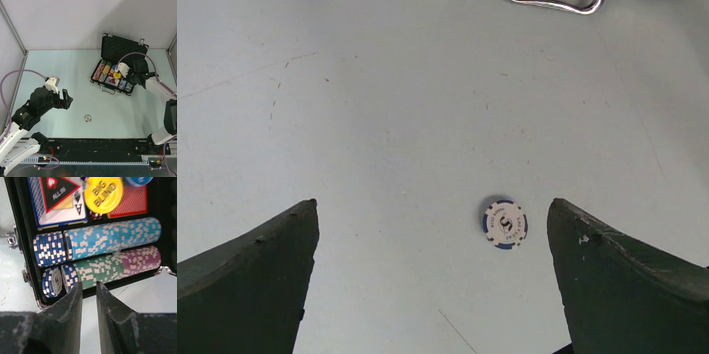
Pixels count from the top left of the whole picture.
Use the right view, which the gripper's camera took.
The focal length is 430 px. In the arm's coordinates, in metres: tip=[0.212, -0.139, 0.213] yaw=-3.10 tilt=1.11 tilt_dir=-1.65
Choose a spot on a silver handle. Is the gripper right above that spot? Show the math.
Silver handle: at (554, 3)
Where the gripper would land: (375, 235)
Gap right in the image ≈ 0.168 m
Gap up in the image ≈ 0.225 m
Image right, in the arm's axes = (cos(yaw), sin(yaw)) = (cos(-3.10), sin(-3.10)) = (-0.999, -0.042)
Image up, in the arm's axes = (-sin(yaw), cos(yaw)) = (0.042, -0.999)
Move = gap right × image right + gap up × image up = 0.168 × (-0.999, -0.042) + 0.225 × (0.042, -0.999) = (-0.158, -0.232) m
Goal = tip + move = (0.212, -0.139) + (-0.158, -0.232) = (0.054, -0.371) m
Length of the move = √((-0.158)² + (-0.232)²) = 0.281 m
Lined up (within 0.02 m)? 0.281 ≥ 0.02, so no
